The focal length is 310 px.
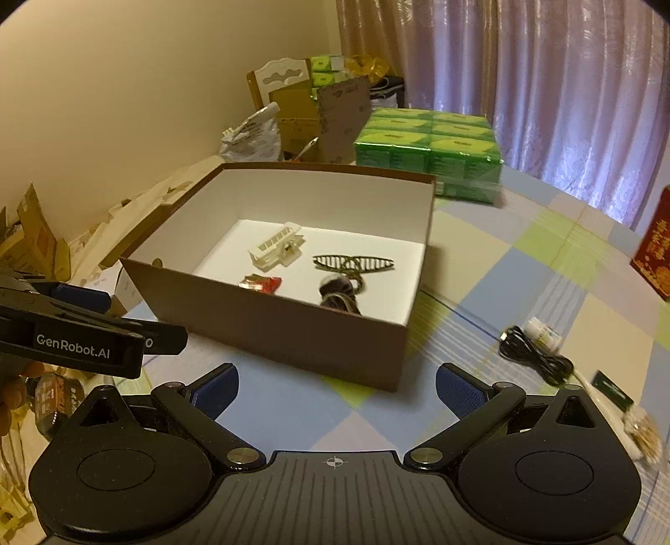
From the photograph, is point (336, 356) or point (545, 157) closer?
point (336, 356)

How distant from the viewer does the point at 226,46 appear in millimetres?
1228

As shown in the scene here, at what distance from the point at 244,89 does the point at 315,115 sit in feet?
2.410

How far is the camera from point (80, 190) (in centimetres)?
111.7

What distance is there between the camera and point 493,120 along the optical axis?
1.194 metres

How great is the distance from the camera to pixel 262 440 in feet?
0.907

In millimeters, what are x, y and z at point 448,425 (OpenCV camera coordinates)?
(112, 131, 269)

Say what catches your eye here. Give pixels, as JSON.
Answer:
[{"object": "black cable", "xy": [534, 350]}]

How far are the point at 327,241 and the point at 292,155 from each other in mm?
912

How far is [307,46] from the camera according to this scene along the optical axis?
153.0 centimetres

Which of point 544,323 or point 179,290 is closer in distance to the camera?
point 179,290

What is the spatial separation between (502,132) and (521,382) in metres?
1.402

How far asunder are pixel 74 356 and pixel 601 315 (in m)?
0.527

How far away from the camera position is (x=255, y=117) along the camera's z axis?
3.369ft

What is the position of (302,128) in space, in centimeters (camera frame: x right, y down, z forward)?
(-12.3, -65.5, 115.0)

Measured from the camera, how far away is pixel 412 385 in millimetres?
305

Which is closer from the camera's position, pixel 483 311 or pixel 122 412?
pixel 122 412

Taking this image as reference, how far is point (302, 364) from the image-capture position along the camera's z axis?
1.055ft
